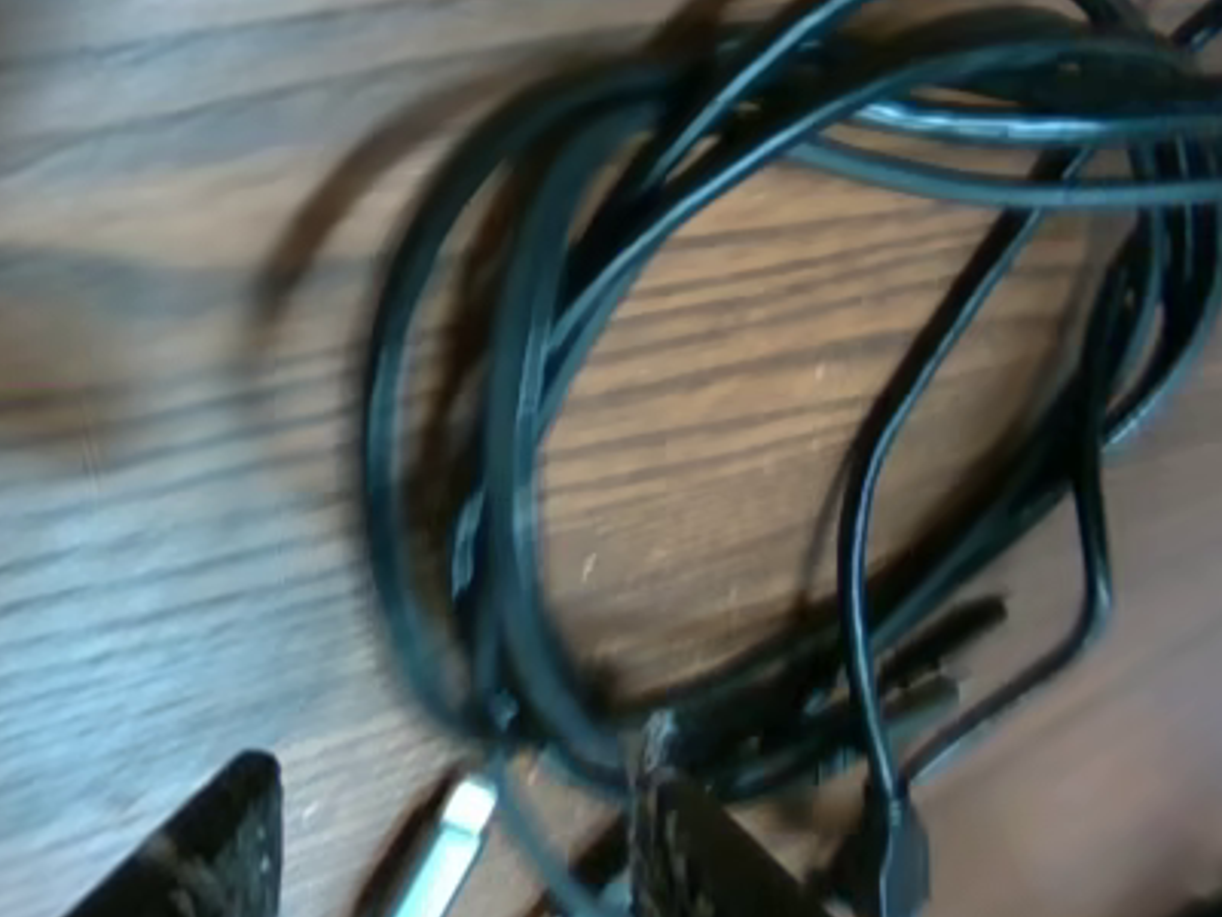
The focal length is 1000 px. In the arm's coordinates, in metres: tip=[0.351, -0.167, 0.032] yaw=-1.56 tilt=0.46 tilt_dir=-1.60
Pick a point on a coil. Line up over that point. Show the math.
Coil: at (505, 456)
Spot straight below the gripper: (318, 577)
Error right in the picture ≈ 0.024 m
Error up in the picture ≈ 0.016 m
Picture right, in the arm's axes = (cos(yaw), sin(yaw)) = (cos(-1.56), sin(-1.56)) = (0.011, -1.000)
Picture up, in the arm's axes = (-sin(yaw), cos(yaw)) = (1.000, 0.011)
Move = error right × picture right + error up × picture up = 0.024 × (0.011, -1.000) + 0.016 × (1.000, 0.011) = (0.016, -0.024) m
Goal = tip + move = (0.351, -0.167) + (0.016, -0.024) = (0.367, -0.191) m
Length of the move = √(0.016² + (-0.024)²) = 0.029 m
Already lined up (within 0.02 m)? 0.029 ≥ 0.02, so no
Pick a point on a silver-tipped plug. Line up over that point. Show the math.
Silver-tipped plug: at (447, 842)
Spot straight below the gripper: (318, 577)
Error right in the picture ≈ 0.018 m
Error up in the picture ≈ -0.057 m
Picture right, in the arm's axes = (cos(yaw), sin(yaw)) = (cos(-1.56), sin(-1.56)) = (0.011, -1.000)
Picture up, in the arm's axes = (-sin(yaw), cos(yaw)) = (1.000, 0.011)
Move = error right × picture right + error up × picture up = 0.018 × (0.011, -1.000) + (-0.057) × (1.000, 0.011) = (-0.057, -0.019) m
Goal = tip + move = (0.351, -0.167) + (-0.057, -0.019) = (0.294, -0.186) m
Length of the move = √((-0.057)² + (-0.019)²) = 0.060 m
Already lined up (within 0.02 m)? 0.060 ≥ 0.02, so no
